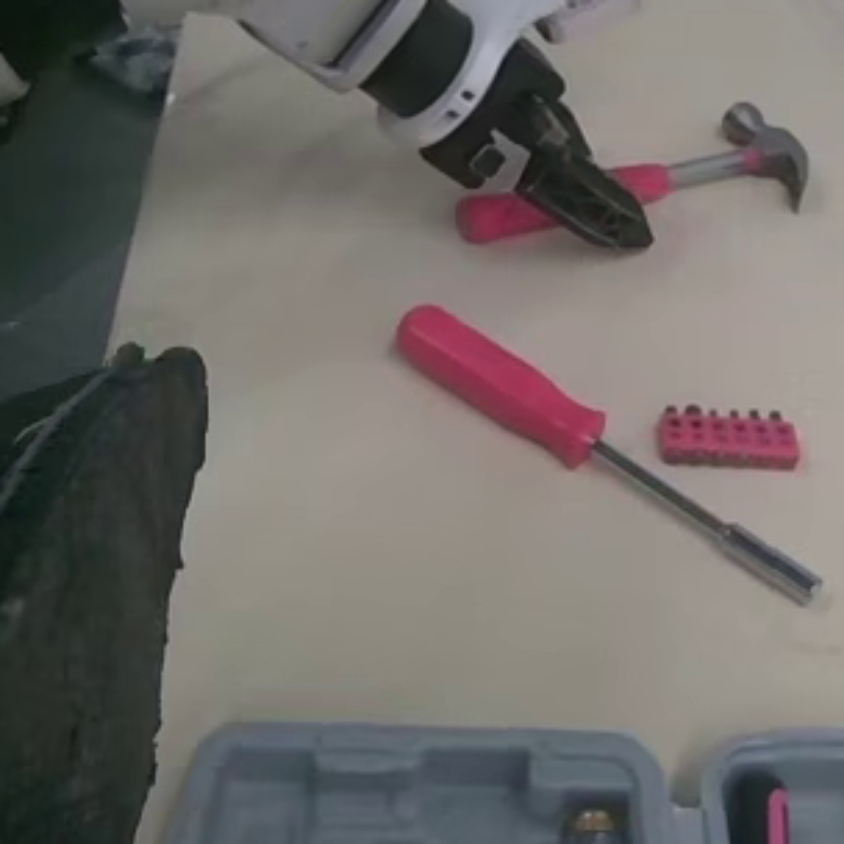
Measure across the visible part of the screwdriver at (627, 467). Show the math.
Actual span ≈ 16.8 cm
Edges: (401, 320), (815, 590)
Span in the image = √((815 − 401)² + (590 − 320)²) = 494 px
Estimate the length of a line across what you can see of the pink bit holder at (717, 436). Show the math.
Actual span ≈ 4.8 cm
Edges: (658, 434), (797, 440)
Span in the image = √((797 − 658)² + (440 − 434)²) = 139 px
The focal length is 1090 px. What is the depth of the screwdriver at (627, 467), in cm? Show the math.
Distance = focal length × actual span / span in the image = 1090 × 16.8 / 494 = 37.1 cm
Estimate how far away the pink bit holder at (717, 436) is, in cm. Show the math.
Distance = focal length × actual span / span in the image = 1090 × 4.8 / 139 = 37.6 cm
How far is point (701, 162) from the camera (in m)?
0.504
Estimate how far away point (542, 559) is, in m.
0.339
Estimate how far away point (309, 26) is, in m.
0.395
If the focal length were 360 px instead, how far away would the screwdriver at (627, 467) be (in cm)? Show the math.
Distance = focal length × actual span / span in the image = 360 × 16.8 / 494 = 12.2 cm
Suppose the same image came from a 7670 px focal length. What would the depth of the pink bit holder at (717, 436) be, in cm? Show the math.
Distance = focal length × actual span / span in the image = 7670 × 4.8 / 139 = 264.9 cm
